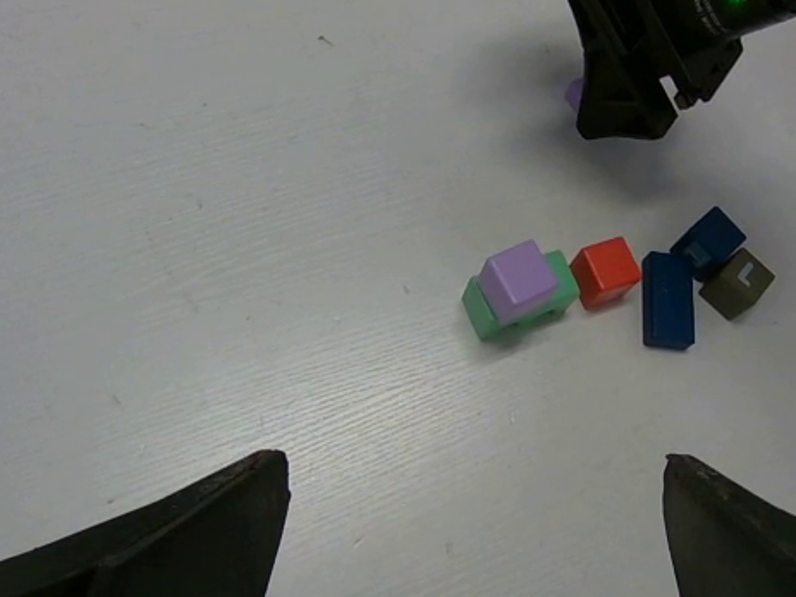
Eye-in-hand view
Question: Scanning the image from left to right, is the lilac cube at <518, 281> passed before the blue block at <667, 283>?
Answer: yes

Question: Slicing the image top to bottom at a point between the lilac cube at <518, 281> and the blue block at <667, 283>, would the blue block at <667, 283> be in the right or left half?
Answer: right

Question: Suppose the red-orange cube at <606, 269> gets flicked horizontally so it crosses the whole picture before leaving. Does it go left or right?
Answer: left

